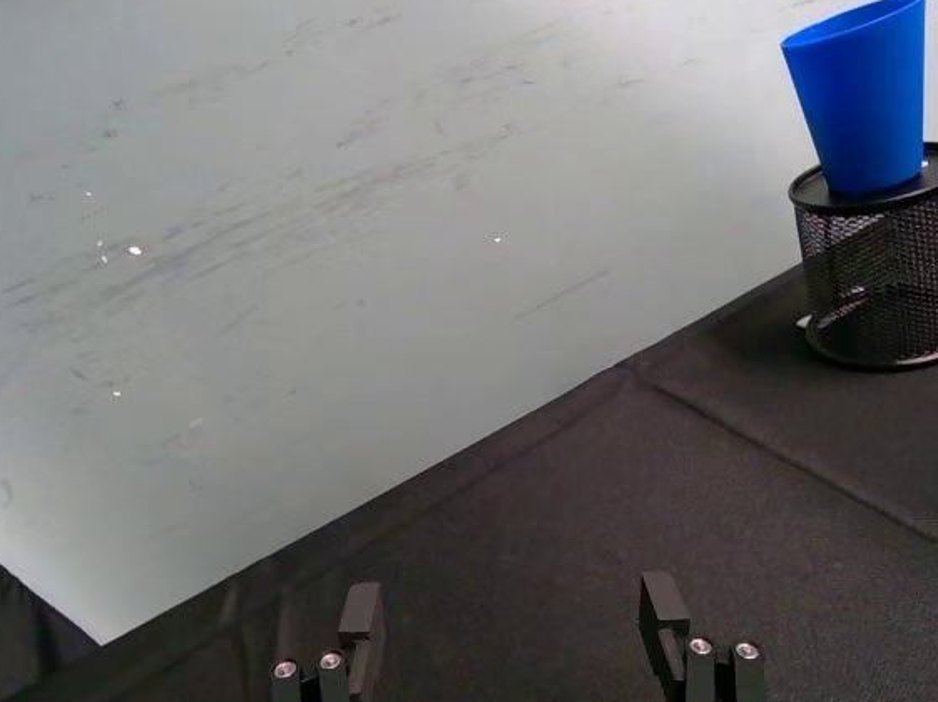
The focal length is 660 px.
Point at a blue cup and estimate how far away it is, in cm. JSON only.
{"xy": [856, 66], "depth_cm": 30.4}
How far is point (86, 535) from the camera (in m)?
0.66
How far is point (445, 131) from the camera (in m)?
0.65
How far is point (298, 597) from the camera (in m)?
0.37
